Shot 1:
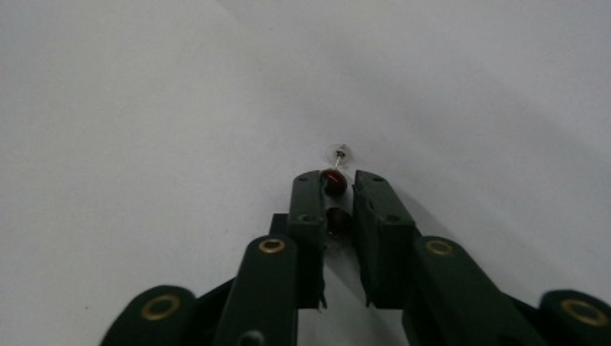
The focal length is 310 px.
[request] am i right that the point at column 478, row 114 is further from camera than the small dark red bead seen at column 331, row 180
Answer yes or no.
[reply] yes
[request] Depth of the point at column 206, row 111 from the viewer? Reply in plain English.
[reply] The camera sees the point at column 206, row 111 at a depth of 5 inches.
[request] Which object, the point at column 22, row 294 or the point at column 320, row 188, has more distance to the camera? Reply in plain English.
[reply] Of the point at column 22, row 294 and the point at column 320, row 188, the camera is farther from the point at column 22, row 294.
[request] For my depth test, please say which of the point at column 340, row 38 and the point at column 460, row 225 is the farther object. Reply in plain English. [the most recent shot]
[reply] Checking the point at column 340, row 38 against the point at column 460, row 225, the farther from the camera turns out to be the point at column 340, row 38.
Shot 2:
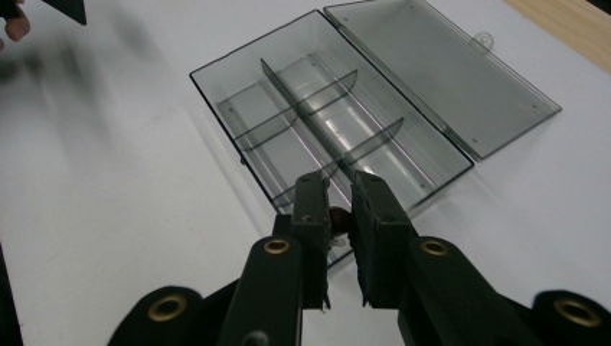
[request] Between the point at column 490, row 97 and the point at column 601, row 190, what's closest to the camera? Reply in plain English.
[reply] Measured from the camera, the closer of the point at column 490, row 97 and the point at column 601, row 190 is the point at column 601, row 190.
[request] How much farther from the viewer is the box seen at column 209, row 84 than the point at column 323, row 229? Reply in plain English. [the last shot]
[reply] With the point at column 323, row 229 set to zero depth, the box seen at column 209, row 84 sits at 7 inches.
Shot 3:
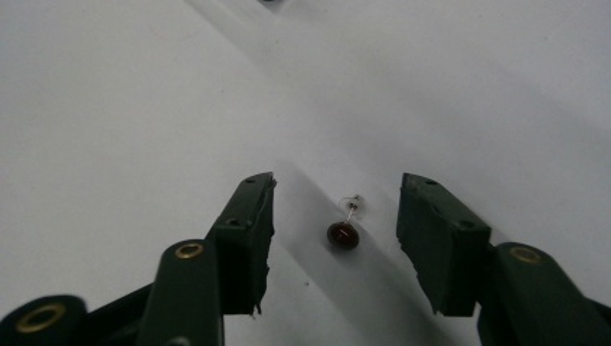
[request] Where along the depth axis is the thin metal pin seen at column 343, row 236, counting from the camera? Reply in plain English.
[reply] The camera is separated from the thin metal pin seen at column 343, row 236 by 4 inches.
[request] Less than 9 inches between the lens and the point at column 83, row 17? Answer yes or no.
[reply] yes
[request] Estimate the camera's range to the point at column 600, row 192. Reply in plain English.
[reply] The distance from the camera to the point at column 600, row 192 is 4 inches.
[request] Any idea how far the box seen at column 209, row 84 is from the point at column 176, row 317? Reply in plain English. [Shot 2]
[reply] The Euclidean distance from the box seen at column 209, row 84 to the point at column 176, row 317 measures 9 inches.
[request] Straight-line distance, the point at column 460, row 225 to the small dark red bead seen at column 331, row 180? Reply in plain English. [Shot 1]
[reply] A straight line from the point at column 460, row 225 to the small dark red bead seen at column 331, row 180 would be 2 inches long.
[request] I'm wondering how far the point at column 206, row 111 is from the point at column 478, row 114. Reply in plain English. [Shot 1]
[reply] A straight line from the point at column 478, row 114 to the point at column 206, row 111 would be 4 inches long.
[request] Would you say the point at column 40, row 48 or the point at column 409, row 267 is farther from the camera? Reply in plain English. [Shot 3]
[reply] Checking the point at column 40, row 48 against the point at column 409, row 267, the farther from the camera turns out to be the point at column 40, row 48.
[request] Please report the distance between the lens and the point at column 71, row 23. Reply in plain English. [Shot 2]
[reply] Along the camera's viewing axis, the point at column 71, row 23 is 14 inches out.
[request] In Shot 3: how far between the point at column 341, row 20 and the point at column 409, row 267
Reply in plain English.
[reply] The distance separating the point at column 341, row 20 and the point at column 409, row 267 is roughly 4 inches.
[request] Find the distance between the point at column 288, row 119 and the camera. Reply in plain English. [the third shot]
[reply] From the lens, the point at column 288, row 119 is about 5 inches away.
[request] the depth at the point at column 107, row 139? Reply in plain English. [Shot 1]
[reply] The distance between the camera and the point at column 107, row 139 comes out to 5 inches.
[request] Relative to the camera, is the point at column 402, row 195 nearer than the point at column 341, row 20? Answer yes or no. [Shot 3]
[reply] yes
